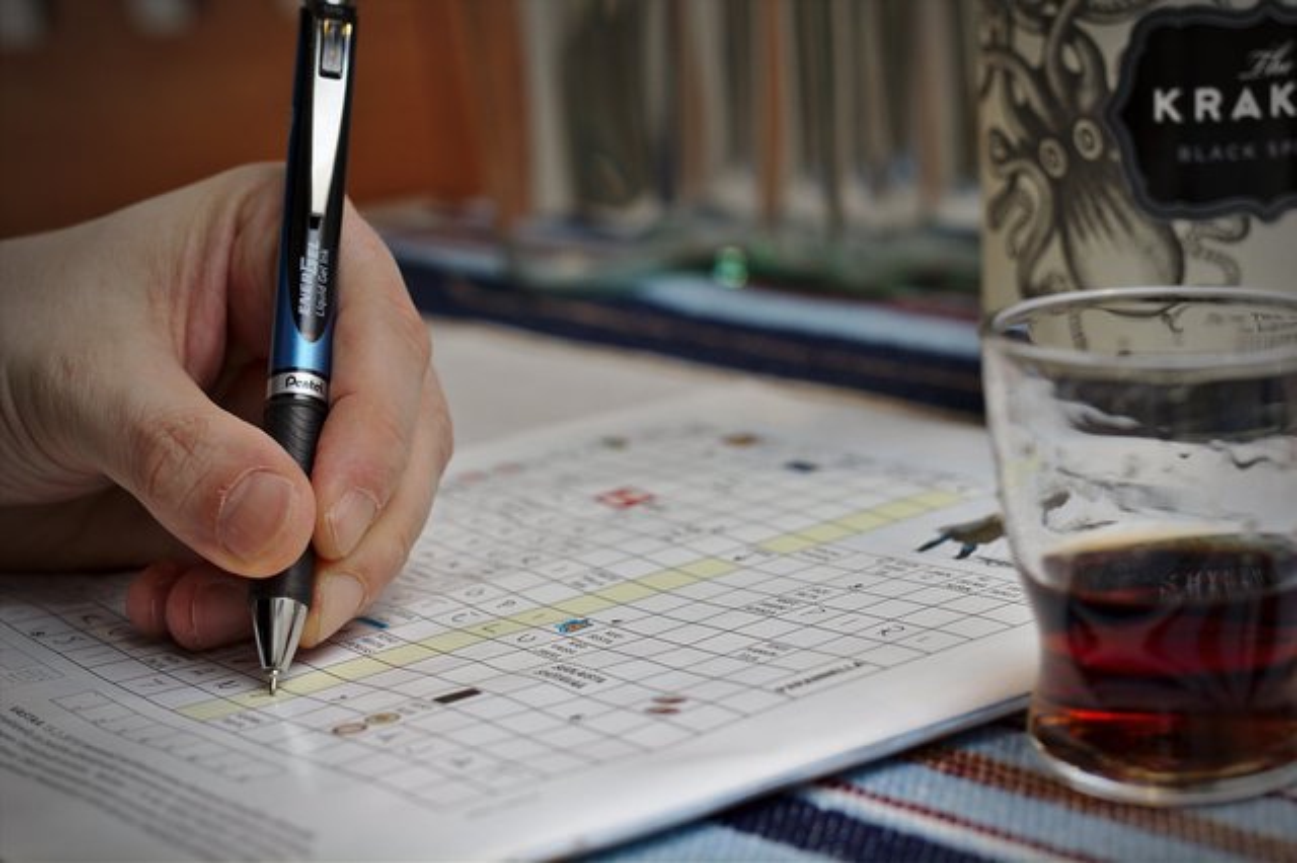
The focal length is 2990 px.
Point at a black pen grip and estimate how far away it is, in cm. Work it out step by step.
Pixel: (302, 450)
Endpoints: (288, 598), (296, 400)
Span in pixels = sqrt((296 - 288)**2 + (598 - 400)**2) = 198 px
Physical span ~ 3.8 cm
Depth = focal length * physical span / span in pixels = 2990 * 3.8 / 198 = 57.4 cm
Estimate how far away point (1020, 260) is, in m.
0.695
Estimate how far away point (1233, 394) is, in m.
0.486
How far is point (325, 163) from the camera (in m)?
0.605
